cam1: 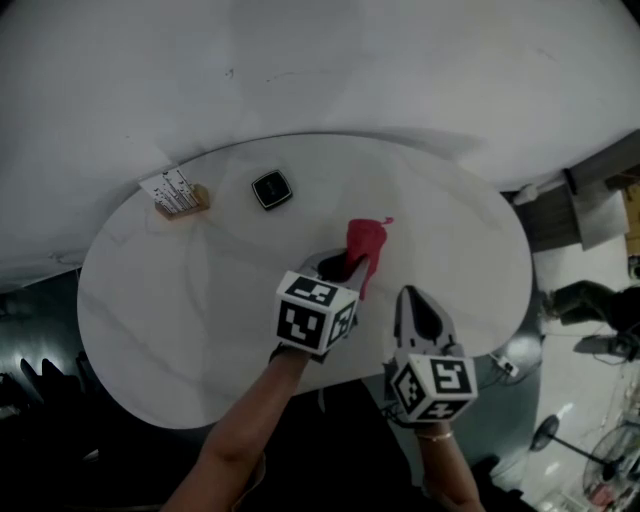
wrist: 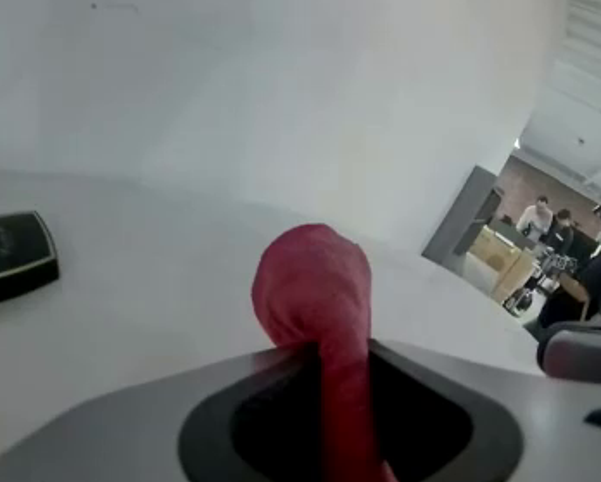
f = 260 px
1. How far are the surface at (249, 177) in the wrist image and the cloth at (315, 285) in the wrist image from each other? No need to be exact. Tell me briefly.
Best guess: 298mm.
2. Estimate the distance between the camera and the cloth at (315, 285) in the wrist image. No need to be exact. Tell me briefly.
Looks like 102mm.
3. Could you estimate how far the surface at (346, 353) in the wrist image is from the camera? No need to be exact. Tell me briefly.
Close to 95mm.
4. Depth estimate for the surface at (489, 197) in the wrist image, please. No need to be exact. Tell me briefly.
Around 1163mm.
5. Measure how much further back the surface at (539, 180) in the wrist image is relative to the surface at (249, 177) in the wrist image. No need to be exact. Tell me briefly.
Around 2707mm deeper.
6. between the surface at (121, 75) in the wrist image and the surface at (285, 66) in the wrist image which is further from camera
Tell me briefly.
Looks like the surface at (285, 66) in the wrist image.
